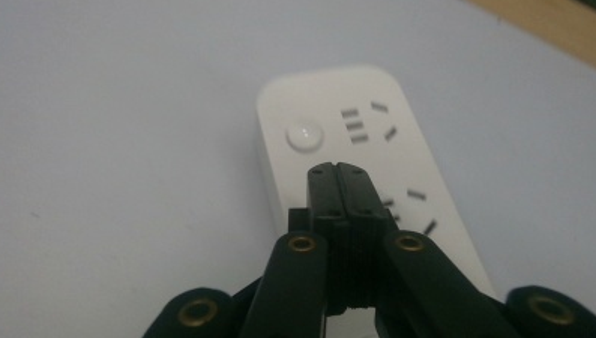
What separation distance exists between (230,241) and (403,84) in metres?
0.130

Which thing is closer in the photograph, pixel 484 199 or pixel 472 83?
pixel 484 199

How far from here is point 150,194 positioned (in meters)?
0.146

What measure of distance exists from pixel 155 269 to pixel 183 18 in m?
0.140

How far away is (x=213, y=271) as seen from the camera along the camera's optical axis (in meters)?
0.136

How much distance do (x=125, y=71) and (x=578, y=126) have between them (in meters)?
0.262

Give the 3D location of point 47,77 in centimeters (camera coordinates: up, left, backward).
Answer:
(4.6, 12.7, -16.4)

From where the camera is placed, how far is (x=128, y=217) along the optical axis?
14.1 centimetres

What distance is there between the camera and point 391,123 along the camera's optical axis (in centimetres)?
14.0

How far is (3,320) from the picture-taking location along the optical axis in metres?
0.121

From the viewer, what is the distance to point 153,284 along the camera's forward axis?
13.2 cm

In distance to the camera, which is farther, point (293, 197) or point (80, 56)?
point (80, 56)

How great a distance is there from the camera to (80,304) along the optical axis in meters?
0.126

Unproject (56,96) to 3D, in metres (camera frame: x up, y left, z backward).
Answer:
(0.036, 0.119, -0.160)

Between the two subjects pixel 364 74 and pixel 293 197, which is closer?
pixel 293 197

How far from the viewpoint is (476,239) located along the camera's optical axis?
6.23 inches

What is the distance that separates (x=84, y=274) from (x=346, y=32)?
0.184m

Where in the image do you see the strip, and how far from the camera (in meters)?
(334, 116), 0.138 meters
